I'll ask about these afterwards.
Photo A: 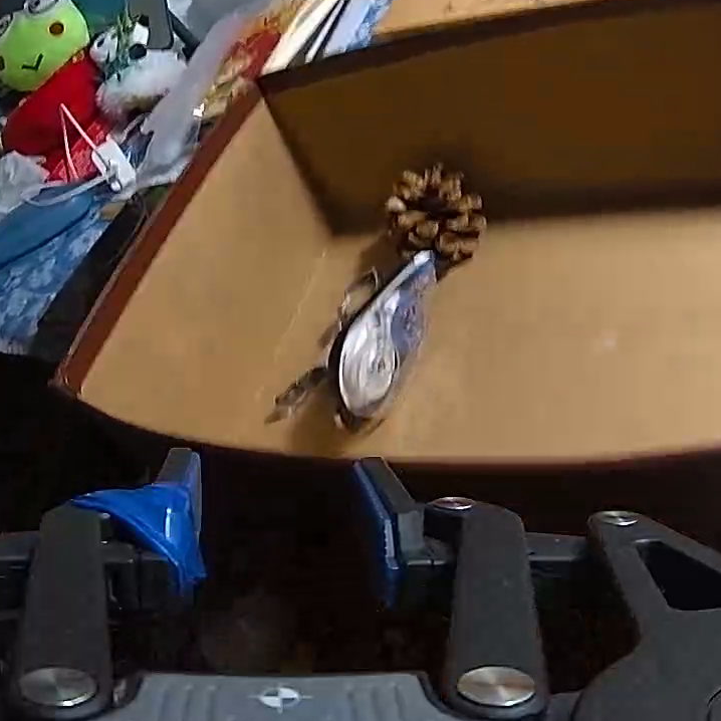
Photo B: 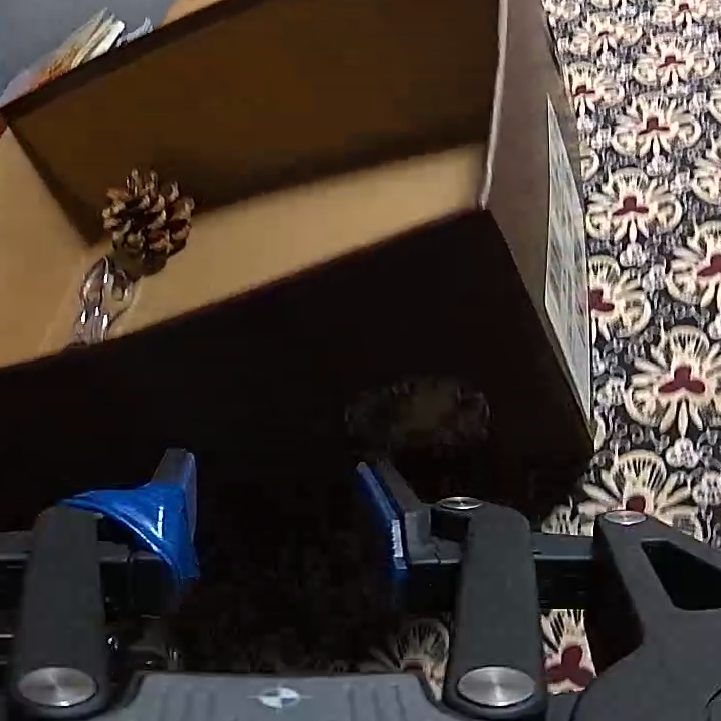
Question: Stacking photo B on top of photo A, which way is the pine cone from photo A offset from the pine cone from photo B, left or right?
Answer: right

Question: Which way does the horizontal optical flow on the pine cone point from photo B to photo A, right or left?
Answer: right

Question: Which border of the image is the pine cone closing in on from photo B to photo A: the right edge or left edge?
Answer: right edge

